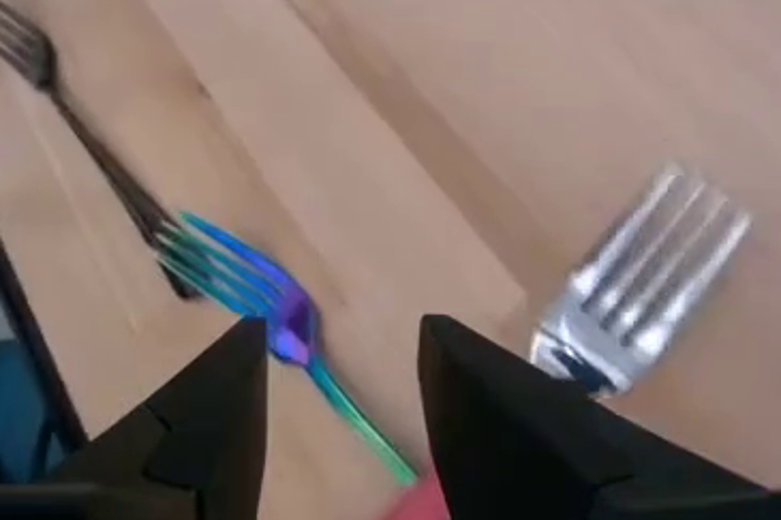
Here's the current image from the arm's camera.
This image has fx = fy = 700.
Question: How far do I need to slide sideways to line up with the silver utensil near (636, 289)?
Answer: 69 millimetres right

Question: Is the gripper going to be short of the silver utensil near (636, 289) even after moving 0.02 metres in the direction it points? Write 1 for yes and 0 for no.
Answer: 1

